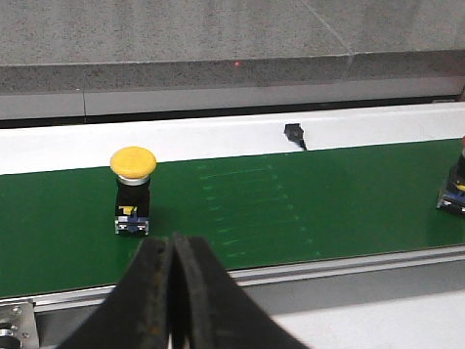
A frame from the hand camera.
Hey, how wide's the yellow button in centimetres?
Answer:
3.7
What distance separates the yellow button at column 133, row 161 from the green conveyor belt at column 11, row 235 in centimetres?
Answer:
13.0
